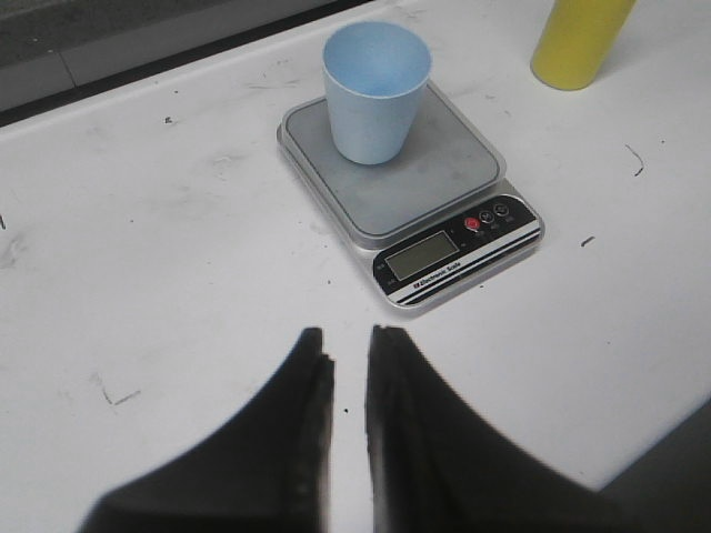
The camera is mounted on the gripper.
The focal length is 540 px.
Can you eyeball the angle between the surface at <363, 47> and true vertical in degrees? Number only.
8
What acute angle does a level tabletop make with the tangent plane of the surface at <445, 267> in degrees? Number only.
4
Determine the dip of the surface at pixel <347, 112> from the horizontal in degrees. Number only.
80
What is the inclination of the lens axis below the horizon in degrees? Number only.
61
